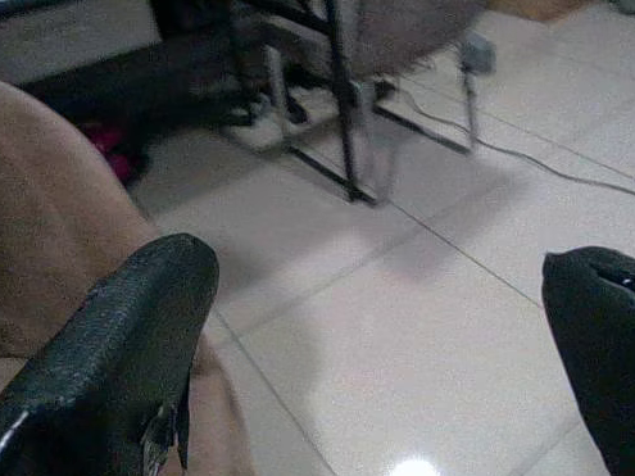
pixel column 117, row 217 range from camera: 541 mm
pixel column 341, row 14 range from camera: 1110 mm
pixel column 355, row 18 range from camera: 1068 mm
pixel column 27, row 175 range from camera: 545 mm
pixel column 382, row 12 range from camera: 1042 mm
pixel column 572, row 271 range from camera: 87 mm
